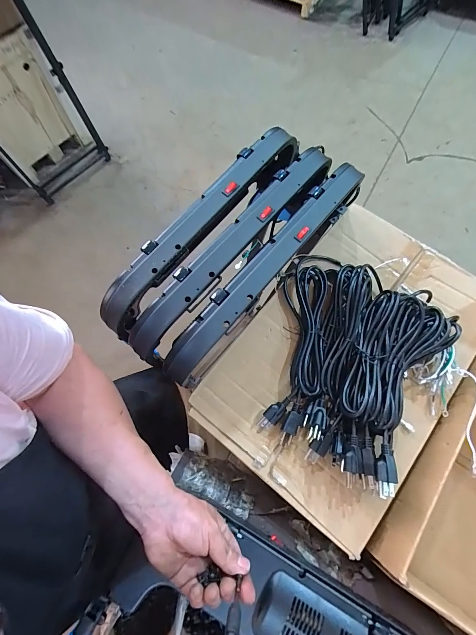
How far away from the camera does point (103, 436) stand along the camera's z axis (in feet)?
1.25

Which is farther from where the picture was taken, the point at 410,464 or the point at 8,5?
the point at 8,5

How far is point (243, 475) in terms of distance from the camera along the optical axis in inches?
21.89

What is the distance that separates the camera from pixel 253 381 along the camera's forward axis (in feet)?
1.69

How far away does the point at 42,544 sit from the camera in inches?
11.82

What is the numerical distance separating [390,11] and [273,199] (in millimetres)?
2352

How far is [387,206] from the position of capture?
1740mm

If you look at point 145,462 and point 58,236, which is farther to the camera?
point 58,236

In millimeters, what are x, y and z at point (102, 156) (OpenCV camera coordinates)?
(-883, -1052, 1911)

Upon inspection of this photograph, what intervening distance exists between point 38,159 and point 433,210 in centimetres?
235.4

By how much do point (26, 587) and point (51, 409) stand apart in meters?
0.17

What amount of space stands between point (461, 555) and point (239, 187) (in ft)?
2.85

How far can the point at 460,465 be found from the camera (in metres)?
0.67

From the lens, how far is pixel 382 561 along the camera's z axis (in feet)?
1.38

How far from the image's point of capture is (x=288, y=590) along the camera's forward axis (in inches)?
16.42

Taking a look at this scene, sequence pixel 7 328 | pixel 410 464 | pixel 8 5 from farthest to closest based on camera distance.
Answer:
pixel 8 5
pixel 410 464
pixel 7 328

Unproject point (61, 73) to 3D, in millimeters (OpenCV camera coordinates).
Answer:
(-1001, -1385, 1661)

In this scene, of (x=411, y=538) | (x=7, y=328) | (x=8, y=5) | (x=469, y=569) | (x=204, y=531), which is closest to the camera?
(x=7, y=328)

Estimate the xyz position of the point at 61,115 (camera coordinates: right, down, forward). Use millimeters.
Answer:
(-1055, -1209, 1754)

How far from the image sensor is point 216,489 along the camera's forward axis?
19.87 inches

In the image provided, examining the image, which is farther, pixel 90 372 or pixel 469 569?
pixel 469 569

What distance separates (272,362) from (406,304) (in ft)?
0.82

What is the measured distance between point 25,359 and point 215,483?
0.38 meters
